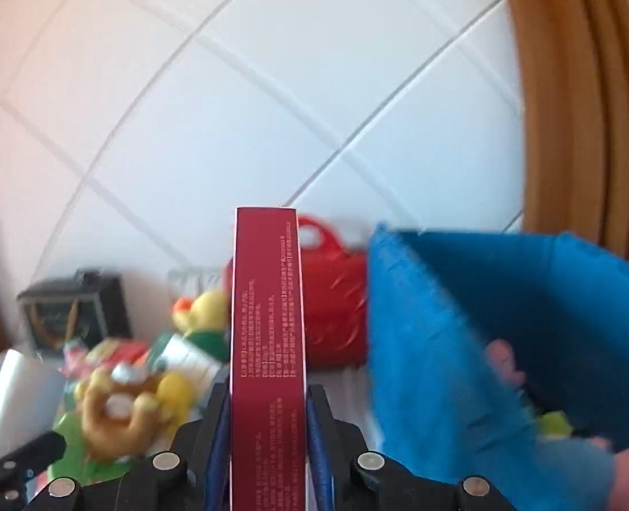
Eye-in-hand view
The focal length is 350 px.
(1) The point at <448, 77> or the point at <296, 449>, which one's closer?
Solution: point at <296, 449>
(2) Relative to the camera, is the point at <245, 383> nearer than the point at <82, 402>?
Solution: yes
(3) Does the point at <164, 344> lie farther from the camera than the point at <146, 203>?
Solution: no
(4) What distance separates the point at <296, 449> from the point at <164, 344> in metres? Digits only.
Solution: 0.482
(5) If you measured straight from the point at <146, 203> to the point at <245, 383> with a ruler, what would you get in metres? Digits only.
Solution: 0.724
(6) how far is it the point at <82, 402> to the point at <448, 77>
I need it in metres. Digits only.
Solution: 0.901
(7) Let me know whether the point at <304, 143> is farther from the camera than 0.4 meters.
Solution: yes
